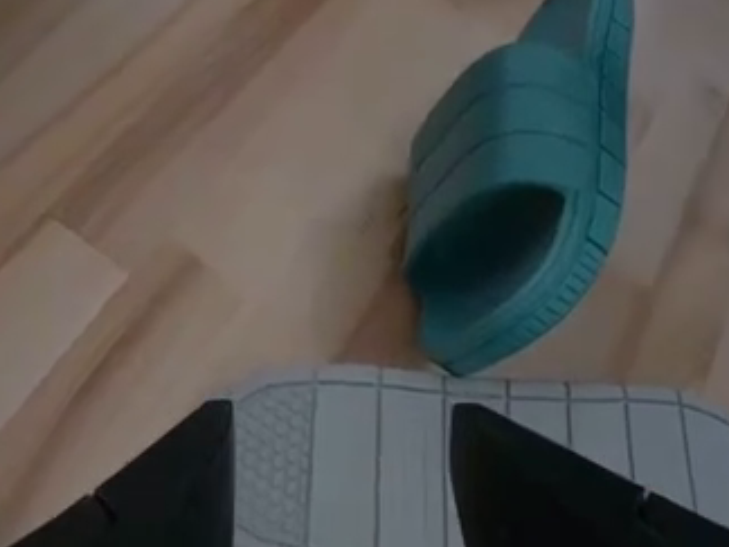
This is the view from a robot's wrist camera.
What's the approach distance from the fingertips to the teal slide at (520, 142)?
19.2 cm ahead.
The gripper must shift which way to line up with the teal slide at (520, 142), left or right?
Looks like right.
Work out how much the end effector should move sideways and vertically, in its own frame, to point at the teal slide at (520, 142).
It's 8.4 cm to the right and 2.3 cm up.
